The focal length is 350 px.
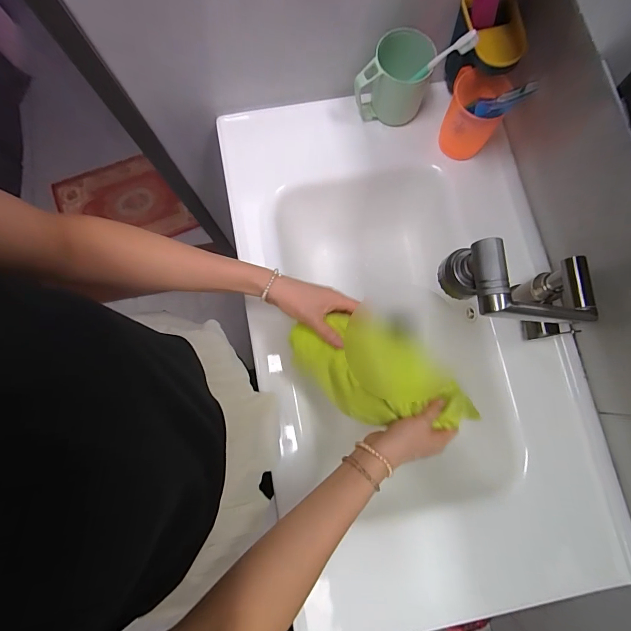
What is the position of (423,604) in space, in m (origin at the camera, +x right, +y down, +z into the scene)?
(0.149, 0.391, 0.462)

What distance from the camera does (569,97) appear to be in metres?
0.471

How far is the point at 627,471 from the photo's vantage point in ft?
1.469

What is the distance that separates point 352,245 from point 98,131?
72.20 inches

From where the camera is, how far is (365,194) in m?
0.620

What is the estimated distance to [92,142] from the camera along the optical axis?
1848mm

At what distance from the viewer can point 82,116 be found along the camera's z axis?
1.770 metres

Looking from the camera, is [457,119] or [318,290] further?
[457,119]

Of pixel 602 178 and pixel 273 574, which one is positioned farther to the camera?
pixel 602 178

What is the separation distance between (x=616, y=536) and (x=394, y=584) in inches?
12.22

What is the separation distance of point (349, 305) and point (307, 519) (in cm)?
23.6

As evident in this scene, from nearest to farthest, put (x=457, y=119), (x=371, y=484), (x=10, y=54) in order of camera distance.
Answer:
(x=371, y=484) < (x=457, y=119) < (x=10, y=54)

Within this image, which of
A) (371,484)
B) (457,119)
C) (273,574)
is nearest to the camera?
(273,574)

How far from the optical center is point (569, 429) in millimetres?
496

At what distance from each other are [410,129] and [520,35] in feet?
0.597

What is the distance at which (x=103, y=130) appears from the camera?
1.843m

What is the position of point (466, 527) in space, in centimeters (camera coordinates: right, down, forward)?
(23.4, 32.5, 52.1)

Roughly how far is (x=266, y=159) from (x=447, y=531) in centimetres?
68.2

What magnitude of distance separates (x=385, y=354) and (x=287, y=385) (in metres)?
0.206

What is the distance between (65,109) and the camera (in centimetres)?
172.3

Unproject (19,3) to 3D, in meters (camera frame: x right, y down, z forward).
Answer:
(-1.090, -1.161, 1.392)

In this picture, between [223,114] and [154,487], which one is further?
[223,114]

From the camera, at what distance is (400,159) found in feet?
1.964
